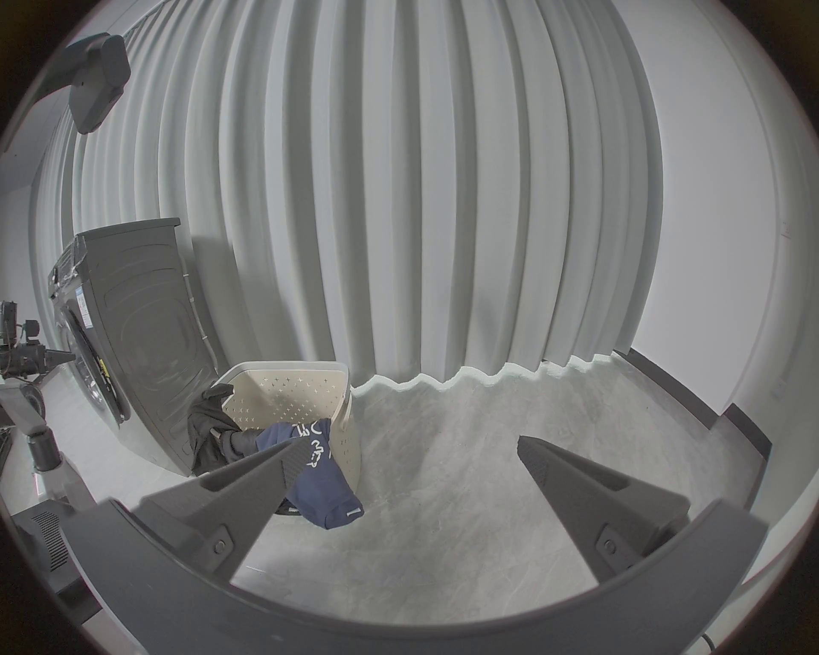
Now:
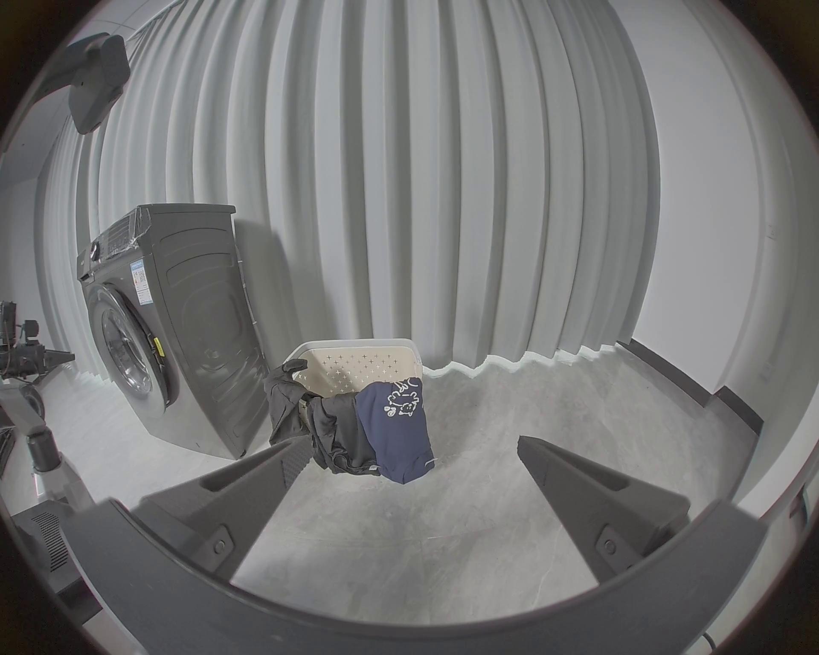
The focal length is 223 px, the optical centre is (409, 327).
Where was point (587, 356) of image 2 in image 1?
[578, 367]
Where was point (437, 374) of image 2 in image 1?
[404, 388]
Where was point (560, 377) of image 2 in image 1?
[545, 395]
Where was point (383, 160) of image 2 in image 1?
[327, 155]
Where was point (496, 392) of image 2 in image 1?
[466, 414]
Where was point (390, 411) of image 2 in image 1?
hidden
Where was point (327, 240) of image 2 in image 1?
[276, 246]
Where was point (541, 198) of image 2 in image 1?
[518, 187]
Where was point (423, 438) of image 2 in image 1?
[339, 485]
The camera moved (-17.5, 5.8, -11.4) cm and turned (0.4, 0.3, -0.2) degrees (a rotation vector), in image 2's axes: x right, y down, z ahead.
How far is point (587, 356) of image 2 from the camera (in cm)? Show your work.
In image 1: (578, 367)
Lens distortion: too large to triangulate
Estimated depth ≈ 116.9 cm
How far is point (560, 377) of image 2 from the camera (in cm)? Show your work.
In image 1: (545, 395)
Lens distortion: too large to triangulate
Estimated depth ≈ 101.3 cm
